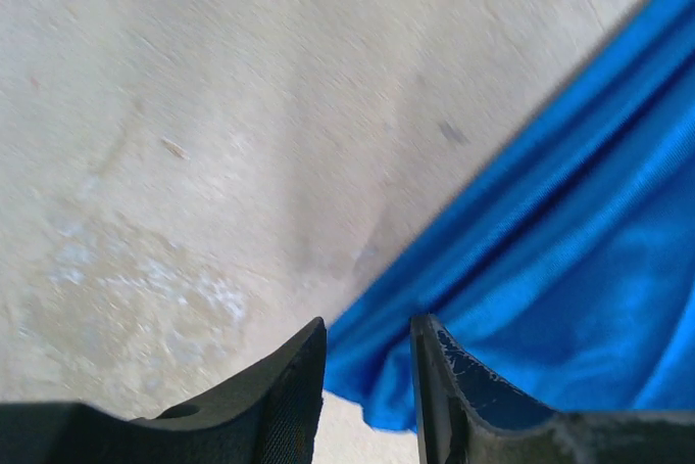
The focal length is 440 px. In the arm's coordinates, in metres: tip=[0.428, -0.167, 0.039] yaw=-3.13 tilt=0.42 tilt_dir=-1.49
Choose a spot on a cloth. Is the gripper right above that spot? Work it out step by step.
Cloth: pixel (615, 268)
Where the gripper would land: (379, 291)
Offset right in the image ≈ 0.087 m
Offset up in the image ≈ 0.012 m
Image right, in the arm's axes = (cos(yaw), sin(yaw)) = (cos(-3.13), sin(-3.13)) = (-1.000, -0.012)
Image up, in the arm's axes = (-sin(yaw), cos(yaw)) = (0.012, -1.000)
Move = offset right × image right + offset up × image up = 0.087 × (-1.000, -0.012) + 0.012 × (0.012, -1.000) = (-0.087, -0.013) m
New position = tip + move = (0.428, -0.167) + (-0.087, -0.013) = (0.341, -0.180) m
Length of the move = √((-0.087)² + (-0.013)²) = 0.088 m
Lined up (within 0.02 m)? 0.088 ≥ 0.02, so no
